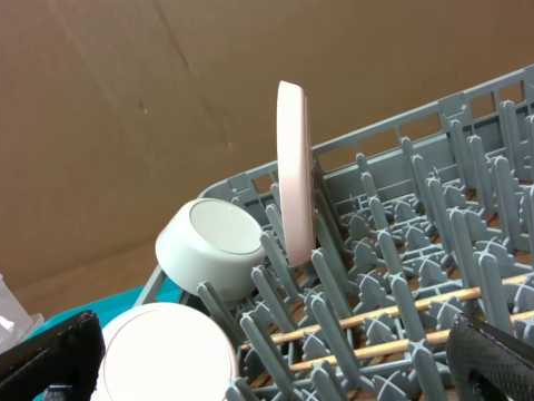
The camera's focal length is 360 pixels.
### Report fingertip-to-white bowl at (208, 246) range.
1: 38 centimetres
2: 25 centimetres
2: 25 centimetres

